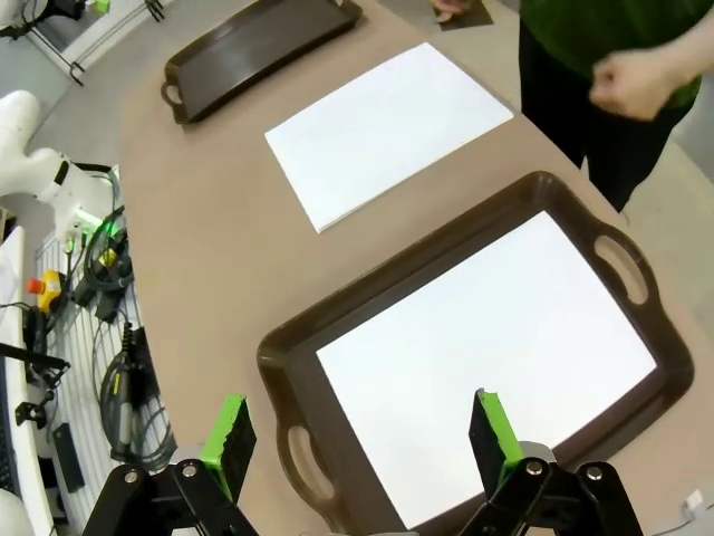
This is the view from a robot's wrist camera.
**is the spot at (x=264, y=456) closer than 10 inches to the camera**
nope

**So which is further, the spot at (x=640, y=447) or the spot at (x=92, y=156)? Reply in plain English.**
That would be the spot at (x=92, y=156).

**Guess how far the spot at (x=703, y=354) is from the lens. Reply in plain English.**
Maybe 12.0 inches.

